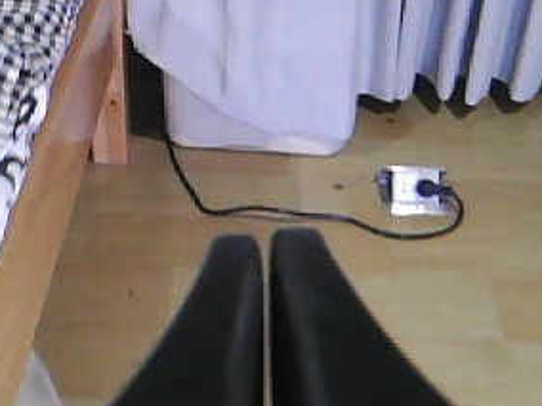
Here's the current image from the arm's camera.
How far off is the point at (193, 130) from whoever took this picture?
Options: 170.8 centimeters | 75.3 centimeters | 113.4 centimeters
170.8 centimeters
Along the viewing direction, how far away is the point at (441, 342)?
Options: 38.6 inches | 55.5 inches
55.5 inches
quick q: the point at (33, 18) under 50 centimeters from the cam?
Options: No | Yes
No
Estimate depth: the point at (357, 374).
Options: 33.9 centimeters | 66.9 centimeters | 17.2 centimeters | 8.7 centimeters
8.7 centimeters
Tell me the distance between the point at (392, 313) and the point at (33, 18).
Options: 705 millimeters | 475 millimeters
705 millimeters
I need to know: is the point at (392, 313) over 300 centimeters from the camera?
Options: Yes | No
No
